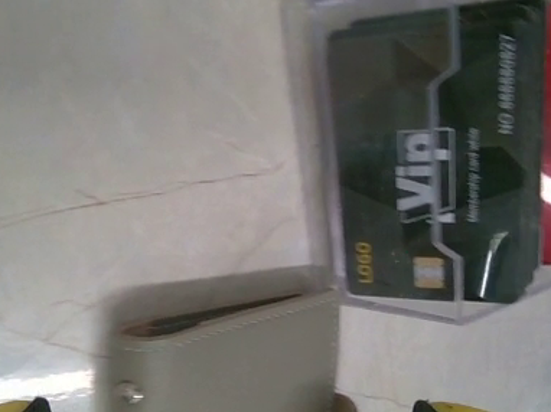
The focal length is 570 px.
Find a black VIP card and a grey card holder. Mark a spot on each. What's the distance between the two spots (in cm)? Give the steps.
Black VIP card: pixel (444, 195), depth ≈ 16.9 cm
Grey card holder: pixel (224, 409), depth ≈ 17.0 cm
Offset in the image plane ≈ 9.2 cm
Depth offset = 17.0 - 16.9 = 0.1 cm
Straight-line distance = √(offset in the image plane² + depth offset²) = √(9.2² + 0.1²) = 9.2 cm
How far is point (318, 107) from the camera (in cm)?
18.5
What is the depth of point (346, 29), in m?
0.169
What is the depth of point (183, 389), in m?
0.159
